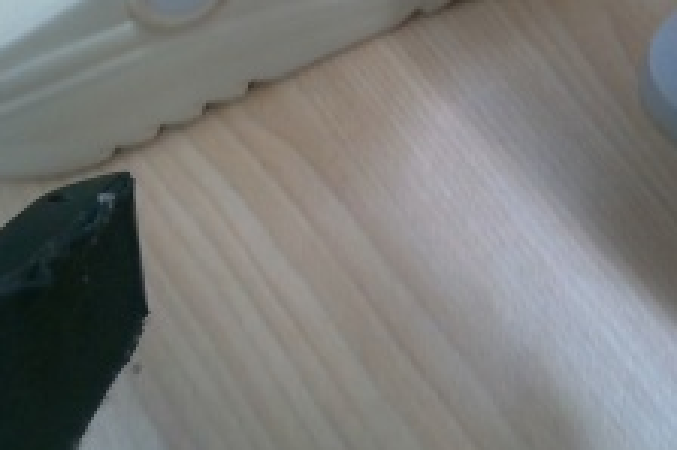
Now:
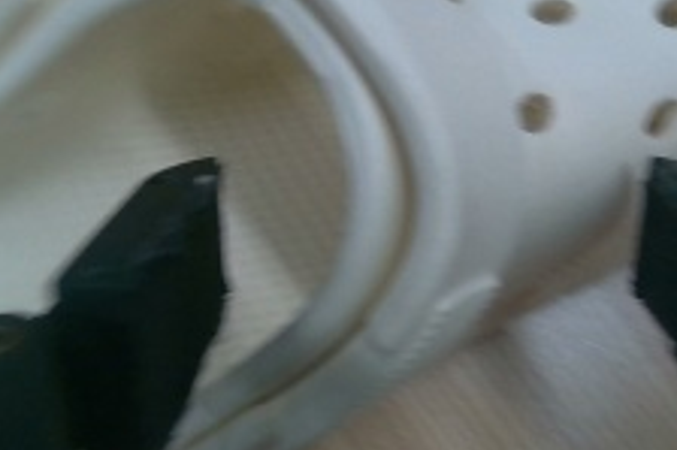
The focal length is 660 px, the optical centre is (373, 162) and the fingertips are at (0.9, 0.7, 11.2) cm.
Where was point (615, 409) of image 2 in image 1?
[499, 72]
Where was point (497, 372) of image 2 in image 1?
[414, 50]
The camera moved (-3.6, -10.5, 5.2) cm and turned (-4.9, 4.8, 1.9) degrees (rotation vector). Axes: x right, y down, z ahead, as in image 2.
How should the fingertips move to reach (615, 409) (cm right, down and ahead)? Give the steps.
Match in image 1: (499, 72)
Lens distortion: small
With the camera's turn undone = (499, 72) rotated by (4.9, -4.8, -1.9) degrees = (440, 12)
Shift in y = 12 - 409 = -397 px
Pixels from centre = 12 - 162 = -150 px
Depth = (focal length * move down - pixels from centre * move ahead) / shift = (660 * (-10.5) - (-150) * 5.2) / (-397) = (-6930 - (-780)) / (-397) = -6150 / (-397) = 15.5 cm
Right of the camera = (x - centre x) * depth / focal length = (615 - 373) * 15.5 / 660 = 5.7 cm
Down from the camera = (y - centre y) * depth / focal length = (409 - 162) * 15.5 / 660 = 5.8 cm
From the fingertips = (right, down, depth) - fingertips = (5.7, 5.8, 15.5) - (0.9, 0.7, 11.2) = (4.8, 5.1, 4.3) cm
Would the fingertips close on that exact spot? no
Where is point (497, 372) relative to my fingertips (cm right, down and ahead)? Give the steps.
Match in image 1: (414, 50)
Lens distortion: small
With the camera's turn undone = (414, 50) rotated by (4.9, -4.8, -1.9) degrees = (354, -9)
Shift in y = -9 - 372 = -381 px
Pixels from centre = -9 - 162 = -171 px
Depth = (focal length * move down - pixels from centre * move ahead) / shift = (660 * (-10.5) - (-171) * 5.2) / (-381) = (-6930 - (-889.2)) / (-381) = -6040.8 / (-381) = 15.9 cm
Right of the camera = (x - centre x) * depth / focal length = (497 - 373) * 15.9 / 660 = 3.0 cm
Down from the camera = (y - centre y) * depth / focal length = (372 - 162) * 15.9 / 660 = 5.1 cm
From the fingertips = (right, down, depth) - fingertips = (3.0, 5.1, 15.9) - (0.9, 0.7, 11.2) = (2.1, 4.4, 4.7) cm
Would the fingertips close on that exact spot? no
